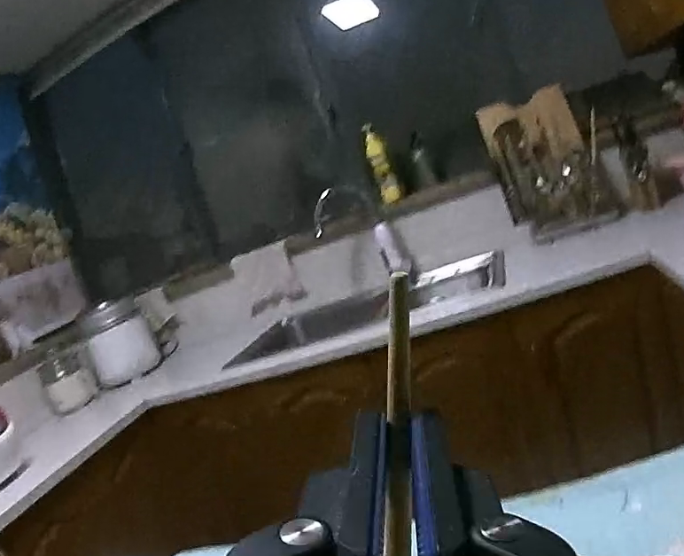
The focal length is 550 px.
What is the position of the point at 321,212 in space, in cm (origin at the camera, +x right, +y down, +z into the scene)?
(-6.9, -21.4, 178.2)

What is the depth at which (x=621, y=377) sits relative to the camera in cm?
115.4

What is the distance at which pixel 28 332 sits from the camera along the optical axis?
6.017ft

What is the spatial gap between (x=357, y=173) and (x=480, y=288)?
0.77 m

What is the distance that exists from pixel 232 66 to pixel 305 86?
328mm

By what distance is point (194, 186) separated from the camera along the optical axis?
214.8 centimetres

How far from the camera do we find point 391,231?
1.69 metres

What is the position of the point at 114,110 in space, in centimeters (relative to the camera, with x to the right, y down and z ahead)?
(-101.5, -73.3, 219.1)

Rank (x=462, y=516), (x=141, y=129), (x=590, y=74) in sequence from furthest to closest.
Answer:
(x=141, y=129), (x=590, y=74), (x=462, y=516)

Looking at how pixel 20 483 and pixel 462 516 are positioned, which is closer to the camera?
pixel 462 516

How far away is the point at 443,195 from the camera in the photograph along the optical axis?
1.71 meters

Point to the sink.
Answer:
(372,309)

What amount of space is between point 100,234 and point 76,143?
445 mm

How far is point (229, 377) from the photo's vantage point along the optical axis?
1.43 metres

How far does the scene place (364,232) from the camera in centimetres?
182.1

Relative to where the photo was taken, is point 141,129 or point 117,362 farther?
point 141,129

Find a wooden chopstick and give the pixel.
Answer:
[396,473]

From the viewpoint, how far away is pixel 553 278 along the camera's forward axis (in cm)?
116.1

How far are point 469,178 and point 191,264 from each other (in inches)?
46.39
